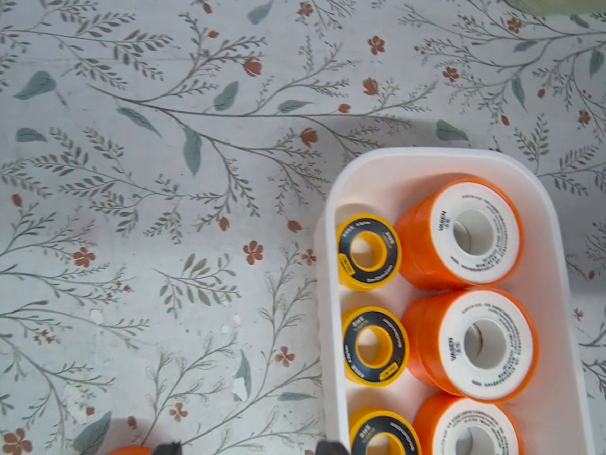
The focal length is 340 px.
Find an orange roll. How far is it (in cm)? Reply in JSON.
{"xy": [460, 233], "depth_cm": 25.1}
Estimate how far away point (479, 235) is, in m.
0.246
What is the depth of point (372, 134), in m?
0.293
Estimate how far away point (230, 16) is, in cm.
29.3
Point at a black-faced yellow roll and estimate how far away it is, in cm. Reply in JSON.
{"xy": [385, 447], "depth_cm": 25.0}
